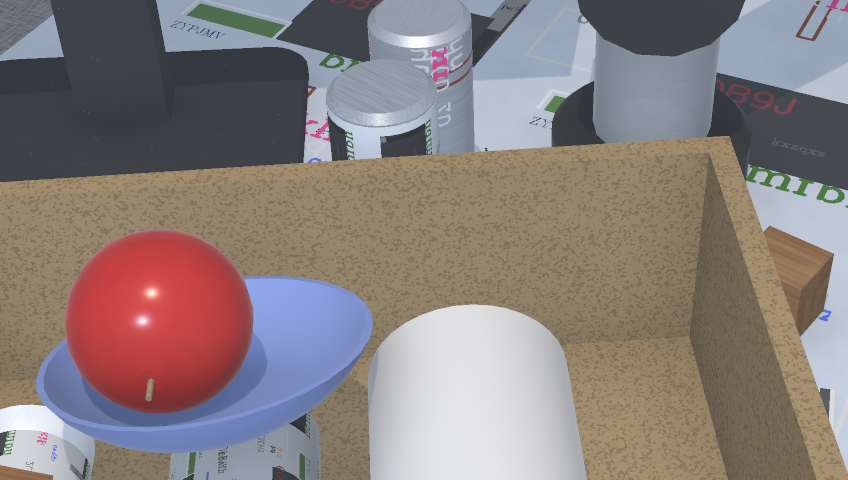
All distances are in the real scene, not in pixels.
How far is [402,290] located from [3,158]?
29.8 cm

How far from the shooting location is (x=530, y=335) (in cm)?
60.5

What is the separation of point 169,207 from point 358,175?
8.8 centimetres

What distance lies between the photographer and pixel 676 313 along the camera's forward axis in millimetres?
723

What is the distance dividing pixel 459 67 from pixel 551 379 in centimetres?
20.6

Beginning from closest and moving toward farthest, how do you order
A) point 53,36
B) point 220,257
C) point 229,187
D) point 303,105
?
1. point 220,257
2. point 229,187
3. point 303,105
4. point 53,36

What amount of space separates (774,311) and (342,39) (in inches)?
18.24

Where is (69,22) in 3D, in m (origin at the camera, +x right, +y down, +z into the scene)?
(-0.205, -0.126, 0.839)

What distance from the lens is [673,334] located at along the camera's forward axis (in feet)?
2.40

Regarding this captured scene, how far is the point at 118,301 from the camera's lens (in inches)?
22.25

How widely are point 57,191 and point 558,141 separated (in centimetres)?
29.2

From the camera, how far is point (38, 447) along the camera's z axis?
2.057 ft

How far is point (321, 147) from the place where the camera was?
87.6 cm

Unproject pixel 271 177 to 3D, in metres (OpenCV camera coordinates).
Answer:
(-0.069, -0.028, 0.658)

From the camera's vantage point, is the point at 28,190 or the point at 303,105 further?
the point at 303,105

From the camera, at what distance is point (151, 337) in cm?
56.4

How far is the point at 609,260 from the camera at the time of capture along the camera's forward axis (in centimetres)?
69.8

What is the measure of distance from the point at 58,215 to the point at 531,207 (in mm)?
218

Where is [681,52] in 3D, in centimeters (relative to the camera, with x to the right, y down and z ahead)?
(13.1, -9.5, 73.4)

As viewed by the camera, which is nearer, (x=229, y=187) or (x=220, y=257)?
(x=220, y=257)

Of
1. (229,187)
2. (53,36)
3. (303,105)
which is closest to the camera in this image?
(229,187)

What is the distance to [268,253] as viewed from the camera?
26.94 inches

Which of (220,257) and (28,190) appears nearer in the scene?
(220,257)
